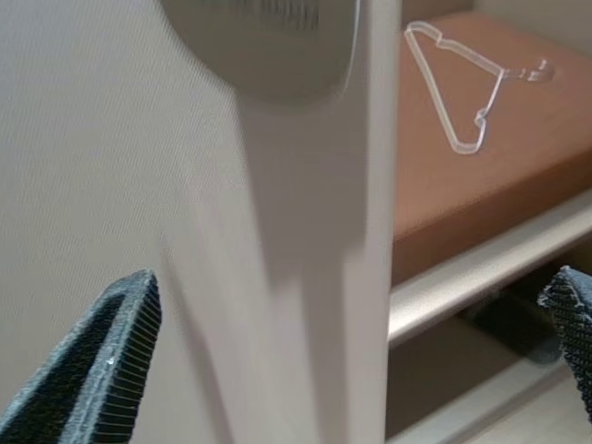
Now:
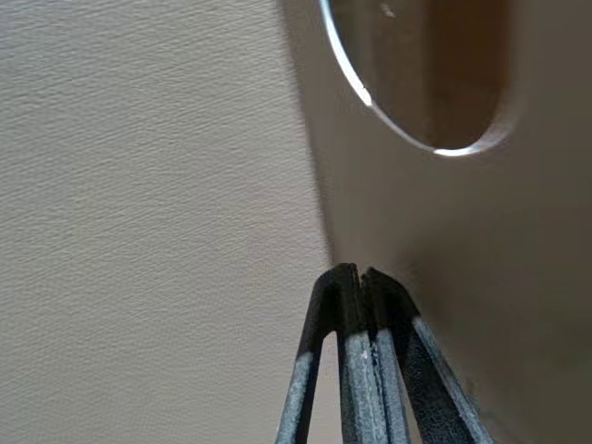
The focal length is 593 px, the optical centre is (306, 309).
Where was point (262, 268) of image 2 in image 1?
out of view
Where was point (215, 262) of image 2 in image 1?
out of view
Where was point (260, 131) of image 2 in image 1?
out of view
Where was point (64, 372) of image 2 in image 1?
out of view
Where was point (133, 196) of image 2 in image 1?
out of view
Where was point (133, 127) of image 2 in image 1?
out of view
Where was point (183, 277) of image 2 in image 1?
out of view
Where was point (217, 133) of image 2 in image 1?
out of view
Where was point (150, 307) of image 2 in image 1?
out of view
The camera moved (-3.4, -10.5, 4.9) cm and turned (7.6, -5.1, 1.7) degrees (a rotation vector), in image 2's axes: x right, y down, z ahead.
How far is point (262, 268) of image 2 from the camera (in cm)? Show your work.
Same point in image 1: out of view, so can't triangulate
Depth by eye ~ 17.8 cm
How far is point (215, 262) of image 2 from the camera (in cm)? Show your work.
Same point in image 1: out of view, so can't triangulate
Depth by eye ~ 16.9 cm
